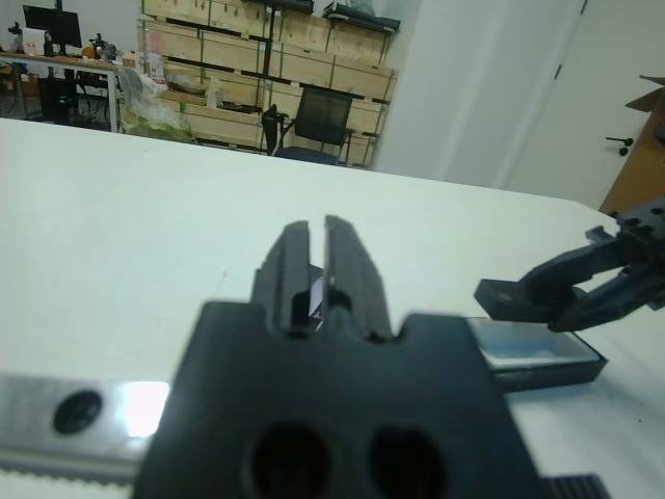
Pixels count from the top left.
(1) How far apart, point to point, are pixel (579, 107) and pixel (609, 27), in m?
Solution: 0.59 m.
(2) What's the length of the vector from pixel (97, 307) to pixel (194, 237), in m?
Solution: 0.12 m.
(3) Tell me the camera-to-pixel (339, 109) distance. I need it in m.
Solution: 2.73 m.
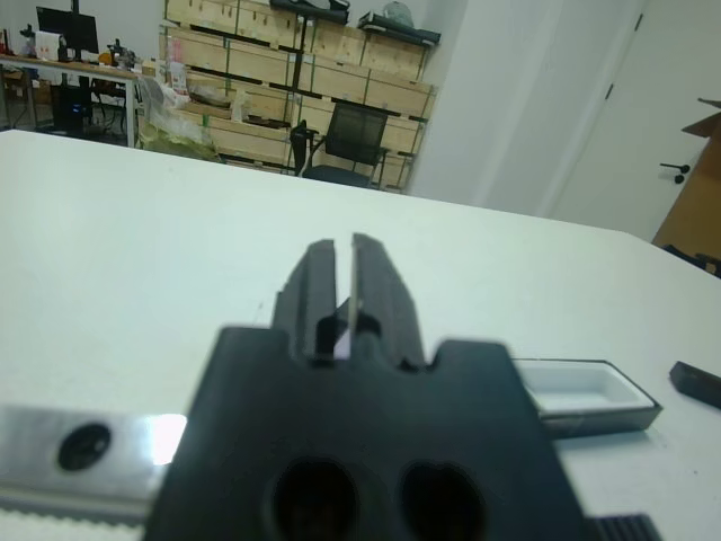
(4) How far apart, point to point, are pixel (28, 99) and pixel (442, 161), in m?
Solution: 3.91 m.
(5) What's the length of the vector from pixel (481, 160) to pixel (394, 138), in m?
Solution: 0.81 m.
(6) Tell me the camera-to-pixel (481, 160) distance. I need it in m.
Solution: 2.97 m.
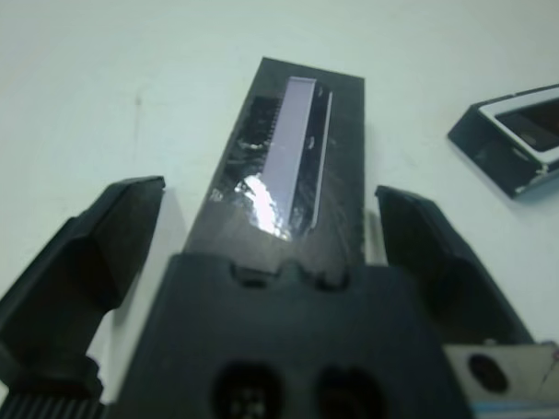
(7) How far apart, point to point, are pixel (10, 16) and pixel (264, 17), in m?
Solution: 0.19 m.
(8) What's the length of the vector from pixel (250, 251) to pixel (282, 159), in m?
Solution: 0.04 m.
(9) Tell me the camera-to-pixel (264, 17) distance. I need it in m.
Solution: 0.22 m.
